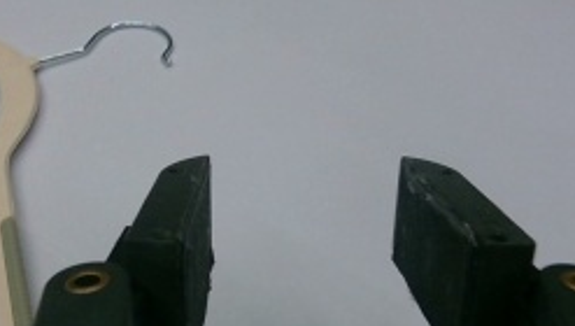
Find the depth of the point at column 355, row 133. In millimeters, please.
Its depth is about 263 millimeters.
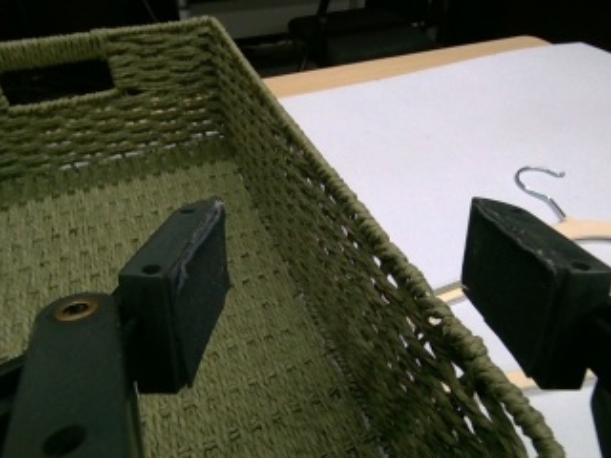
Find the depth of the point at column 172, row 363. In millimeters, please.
Its depth is about 77 millimeters.
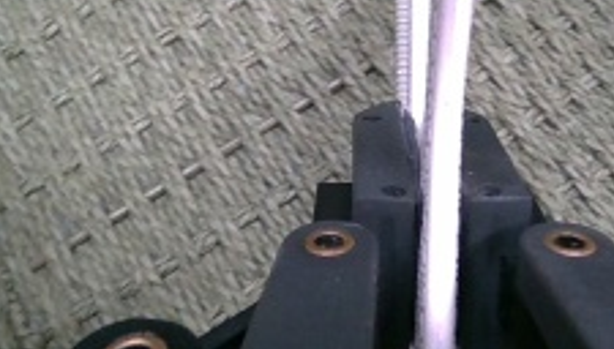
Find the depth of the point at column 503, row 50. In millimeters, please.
Its depth is about 195 millimeters.
